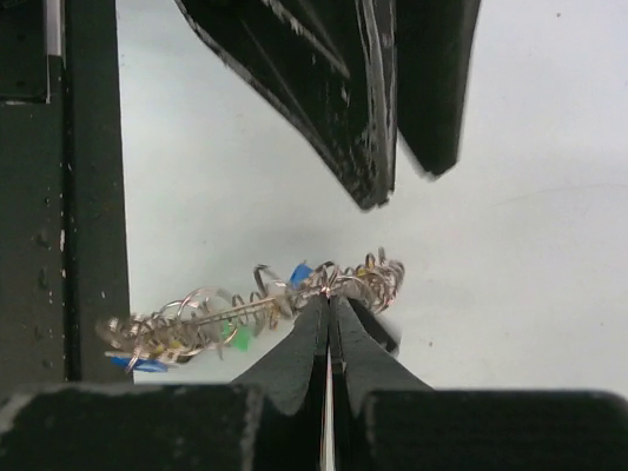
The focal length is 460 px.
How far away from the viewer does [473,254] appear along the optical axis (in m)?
0.457

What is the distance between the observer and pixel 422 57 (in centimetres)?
14.4

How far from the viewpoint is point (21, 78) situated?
359 millimetres

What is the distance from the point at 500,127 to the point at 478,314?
0.715ft

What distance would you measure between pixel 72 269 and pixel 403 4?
1.005 feet

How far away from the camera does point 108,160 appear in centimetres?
37.8

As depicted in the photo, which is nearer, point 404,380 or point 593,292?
point 404,380

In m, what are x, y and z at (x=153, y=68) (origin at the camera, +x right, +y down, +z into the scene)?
(-0.137, -0.142, 0.403)

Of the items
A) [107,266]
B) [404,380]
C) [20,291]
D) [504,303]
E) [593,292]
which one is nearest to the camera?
[404,380]

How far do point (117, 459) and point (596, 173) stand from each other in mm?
631

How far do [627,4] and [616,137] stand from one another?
234 mm

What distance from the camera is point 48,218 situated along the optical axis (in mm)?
342

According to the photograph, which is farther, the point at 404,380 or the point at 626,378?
the point at 626,378

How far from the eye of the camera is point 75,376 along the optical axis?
0.327 metres

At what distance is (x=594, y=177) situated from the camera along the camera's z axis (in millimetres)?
541

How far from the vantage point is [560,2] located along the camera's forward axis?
60.6cm

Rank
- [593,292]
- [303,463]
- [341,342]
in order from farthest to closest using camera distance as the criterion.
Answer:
1. [593,292]
2. [341,342]
3. [303,463]

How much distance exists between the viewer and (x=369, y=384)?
77 mm

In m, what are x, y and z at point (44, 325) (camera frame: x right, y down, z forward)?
(-0.187, 0.063, 0.323)

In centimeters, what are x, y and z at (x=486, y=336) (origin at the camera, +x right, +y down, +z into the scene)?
(16.7, 9.8, 43.6)

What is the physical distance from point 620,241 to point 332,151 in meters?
0.534

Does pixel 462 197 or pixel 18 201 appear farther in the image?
pixel 462 197

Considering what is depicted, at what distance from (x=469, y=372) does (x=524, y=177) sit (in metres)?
0.231
